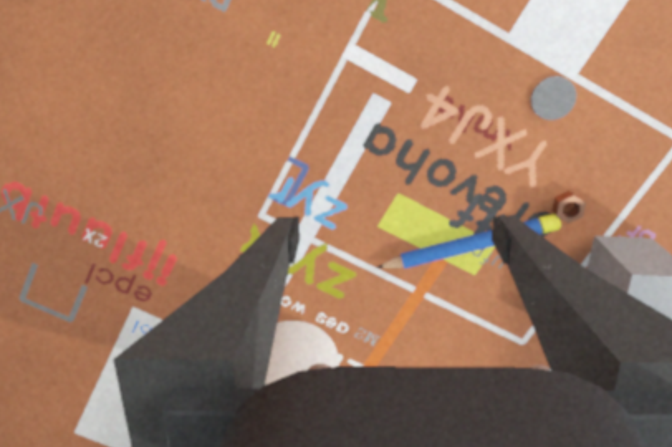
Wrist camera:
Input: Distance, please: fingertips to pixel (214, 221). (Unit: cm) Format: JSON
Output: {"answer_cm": 12.6}
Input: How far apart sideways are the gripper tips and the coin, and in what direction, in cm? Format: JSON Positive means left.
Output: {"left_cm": -7.6}
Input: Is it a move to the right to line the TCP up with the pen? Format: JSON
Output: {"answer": true}
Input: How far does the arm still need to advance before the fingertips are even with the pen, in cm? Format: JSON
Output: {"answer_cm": 7.7}
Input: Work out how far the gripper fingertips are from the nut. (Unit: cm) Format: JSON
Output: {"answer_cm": 12.8}
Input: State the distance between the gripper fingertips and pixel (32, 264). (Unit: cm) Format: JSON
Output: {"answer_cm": 21.1}
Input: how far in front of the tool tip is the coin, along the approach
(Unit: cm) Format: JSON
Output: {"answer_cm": 8.4}
